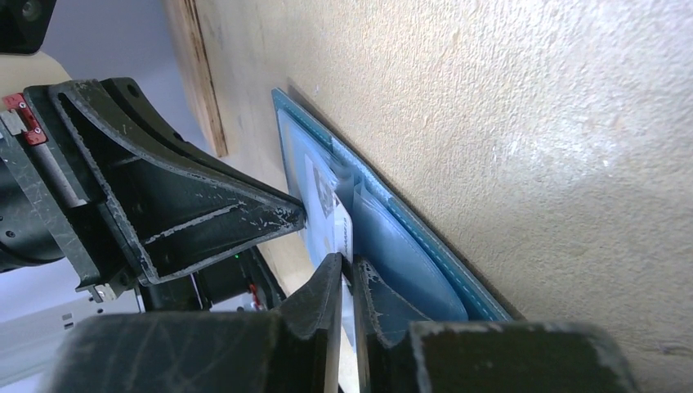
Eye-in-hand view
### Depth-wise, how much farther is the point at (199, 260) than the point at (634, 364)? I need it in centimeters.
11.6 cm.

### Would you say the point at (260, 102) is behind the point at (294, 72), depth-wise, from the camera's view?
Yep.

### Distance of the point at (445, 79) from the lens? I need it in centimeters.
9.0 cm.

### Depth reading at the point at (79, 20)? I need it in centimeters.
52.5 cm.

